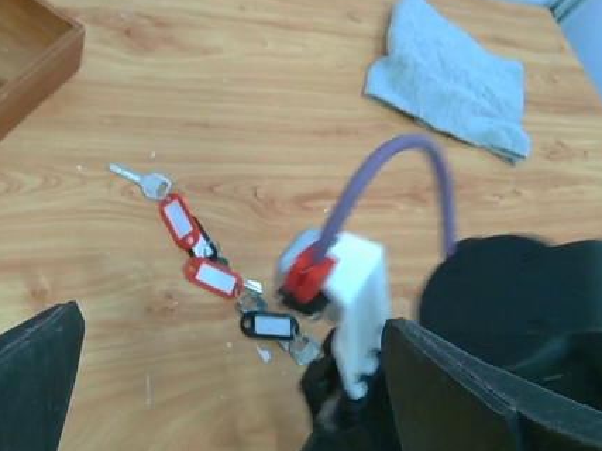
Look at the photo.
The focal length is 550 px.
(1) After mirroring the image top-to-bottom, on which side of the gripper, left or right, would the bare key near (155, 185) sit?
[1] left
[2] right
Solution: 1
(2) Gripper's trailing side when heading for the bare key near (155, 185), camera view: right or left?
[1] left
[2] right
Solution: 2
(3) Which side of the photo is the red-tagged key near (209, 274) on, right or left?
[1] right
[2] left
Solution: 2
